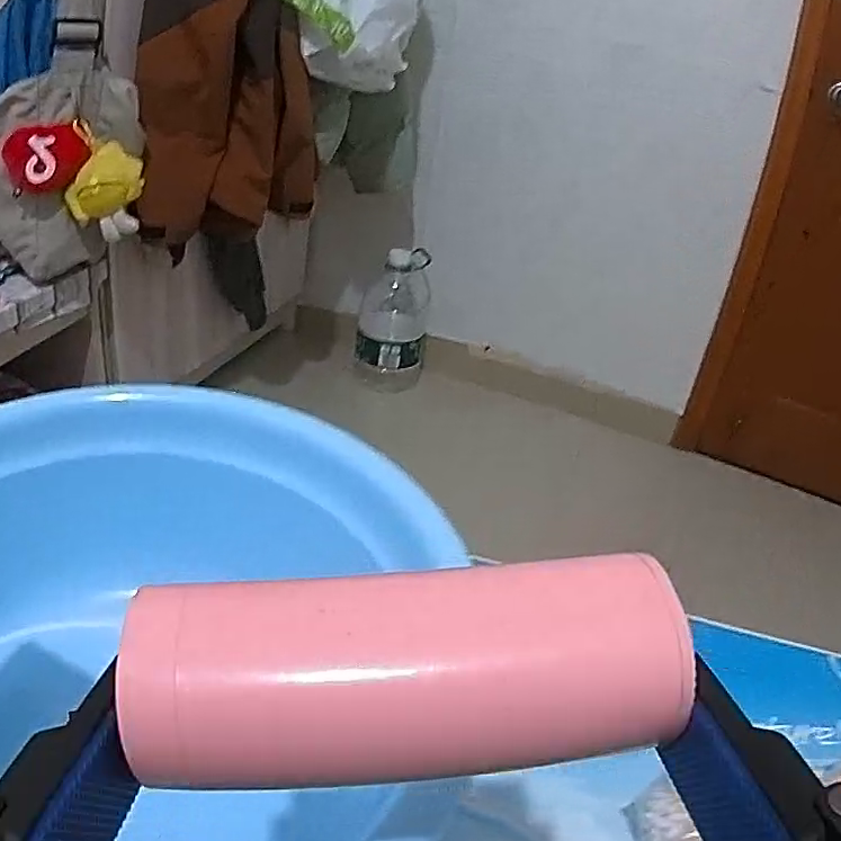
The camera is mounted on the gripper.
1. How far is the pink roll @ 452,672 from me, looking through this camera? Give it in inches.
approximately 3.7 in
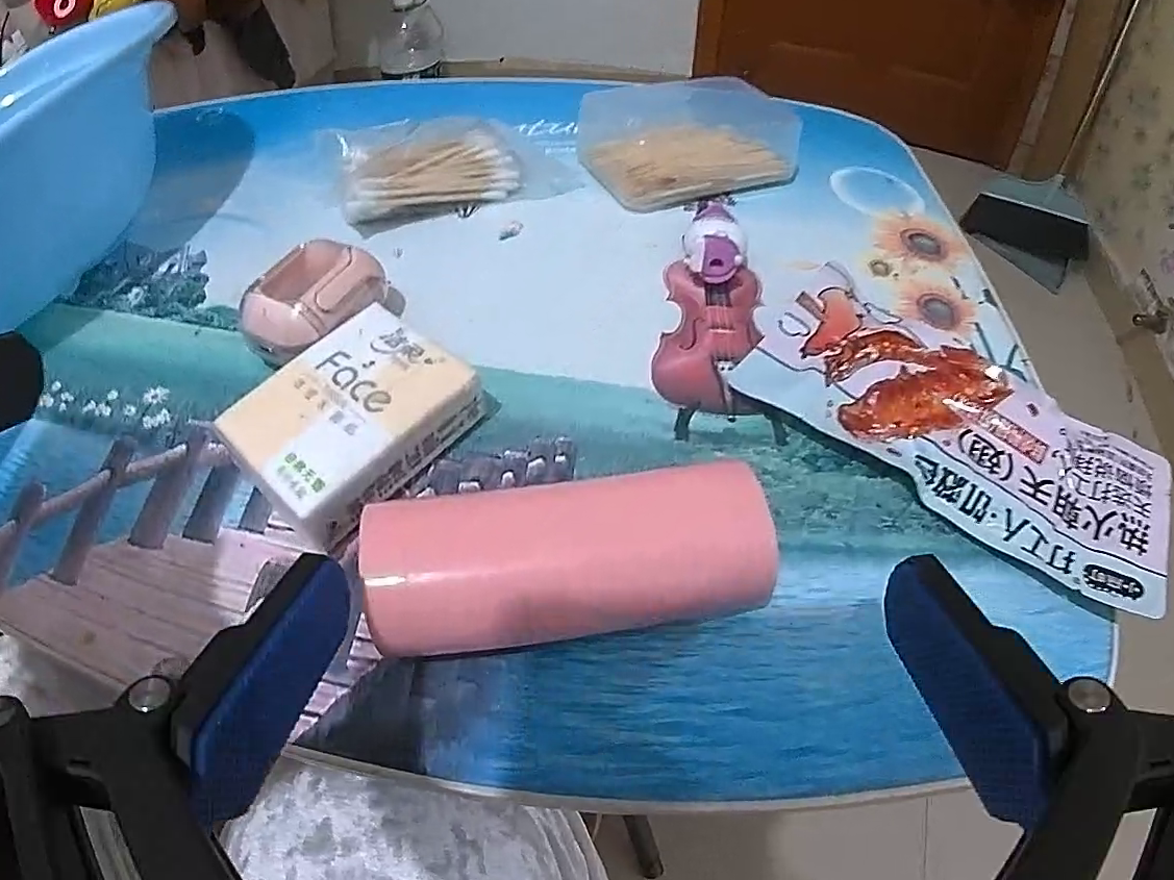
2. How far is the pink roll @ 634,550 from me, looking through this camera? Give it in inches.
approximately 5.0 in
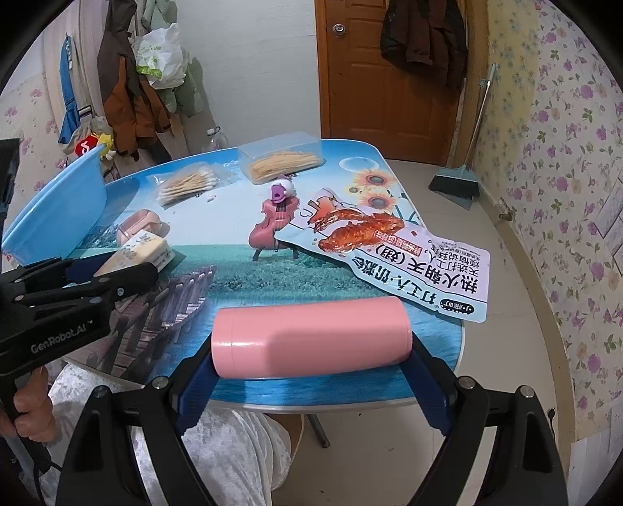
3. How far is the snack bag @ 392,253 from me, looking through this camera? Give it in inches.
approximately 6.3 in
